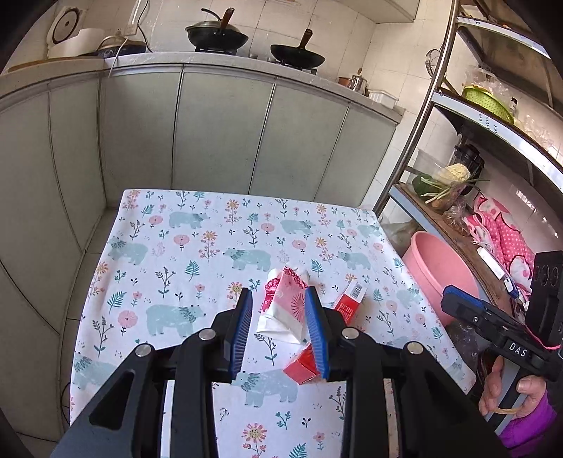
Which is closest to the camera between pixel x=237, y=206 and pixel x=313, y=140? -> Pixel x=237, y=206
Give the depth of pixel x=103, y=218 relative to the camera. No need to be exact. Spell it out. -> Eighty-three centimetres
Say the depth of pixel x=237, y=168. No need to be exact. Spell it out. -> One hundred one centimetres
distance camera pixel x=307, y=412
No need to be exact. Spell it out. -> Sixteen centimetres
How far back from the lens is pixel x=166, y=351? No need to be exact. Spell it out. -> Seven centimetres
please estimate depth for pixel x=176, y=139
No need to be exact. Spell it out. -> Eighty-one centimetres
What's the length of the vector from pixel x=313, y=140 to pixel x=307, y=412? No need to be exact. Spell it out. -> One hundred nine centimetres
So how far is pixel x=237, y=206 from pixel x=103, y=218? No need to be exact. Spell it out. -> Ninety-four centimetres
